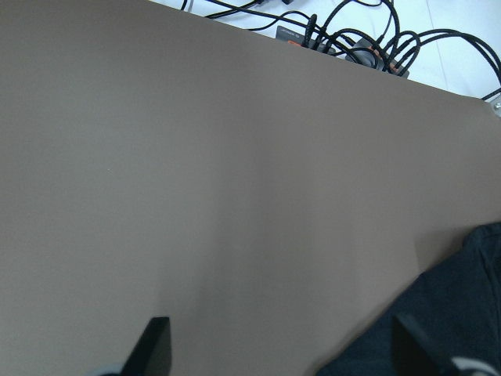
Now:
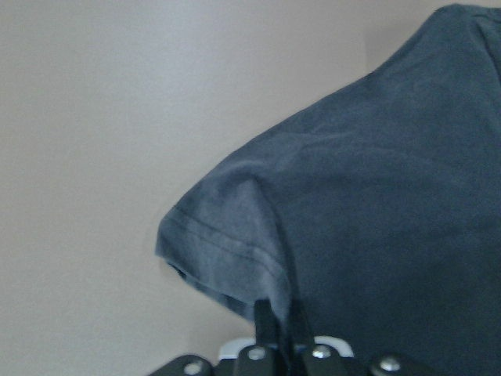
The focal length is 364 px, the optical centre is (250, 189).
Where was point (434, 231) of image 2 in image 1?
out of view
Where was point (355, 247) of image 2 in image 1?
out of view
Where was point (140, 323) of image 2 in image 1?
out of view
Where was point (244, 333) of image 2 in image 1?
out of view
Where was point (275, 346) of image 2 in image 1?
on the gripper
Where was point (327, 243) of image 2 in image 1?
out of view
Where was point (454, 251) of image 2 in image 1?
out of view
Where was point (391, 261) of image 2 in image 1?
out of view
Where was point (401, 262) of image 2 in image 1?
out of view
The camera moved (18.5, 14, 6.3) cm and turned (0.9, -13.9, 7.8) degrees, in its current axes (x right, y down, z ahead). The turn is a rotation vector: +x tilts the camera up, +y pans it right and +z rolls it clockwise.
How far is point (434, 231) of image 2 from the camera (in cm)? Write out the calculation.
In image 1: out of view, so can't triangulate
Estimated depth ≈ 18.0 cm
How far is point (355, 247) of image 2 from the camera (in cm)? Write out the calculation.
In image 1: out of view, so can't triangulate
Estimated depth ≈ 17.4 cm
